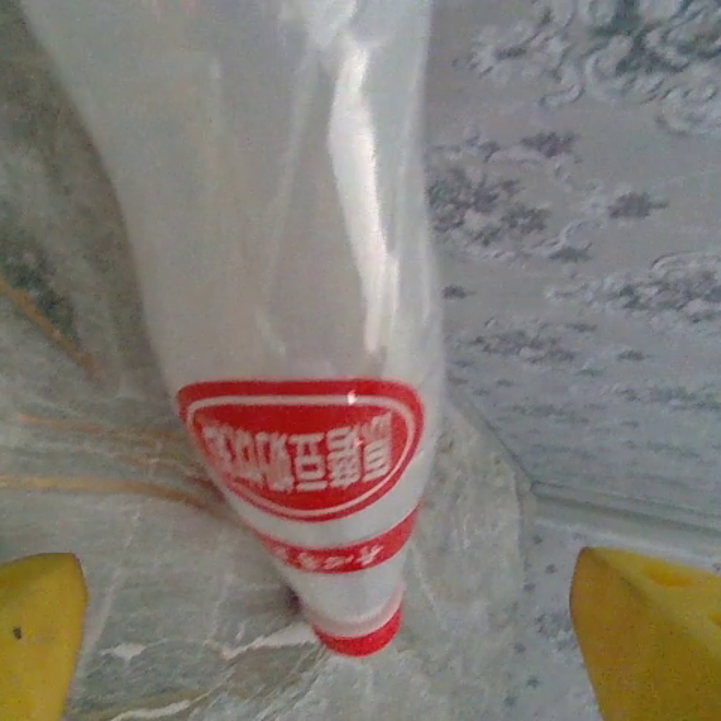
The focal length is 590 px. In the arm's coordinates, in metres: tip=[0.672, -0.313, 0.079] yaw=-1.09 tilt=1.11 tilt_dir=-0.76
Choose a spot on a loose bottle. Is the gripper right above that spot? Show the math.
Loose bottle: at (301, 301)
Going straight down, the gripper lands at: (113, 522)
Error right in the picture ~ -0.009 m, after correcting for the viewing angle (in raw pixels, the point is right of the landing spot)
Error up in the picture ~ 0.044 m
Picture right, in the arm's axes = (cos(yaw), sin(yaw)) = (cos(-1.09), sin(-1.09)) = (0.462, -0.887)
Picture up, in the arm's axes = (-sin(yaw), cos(yaw)) = (0.887, 0.462)
Move = error right * picture right + error up * picture up = -0.009 * (0.462, -0.887) + 0.044 * (0.887, 0.462) = (0.035, 0.028) m
Goal = tip + move = (0.672, -0.313) + (0.035, 0.028) = (0.707, -0.285) m
Distance to move = sqrt(0.035**2 + 0.028**2) = 0.045 m
Lined up (within 0.02 m)? 0.045 >= 0.02, so no
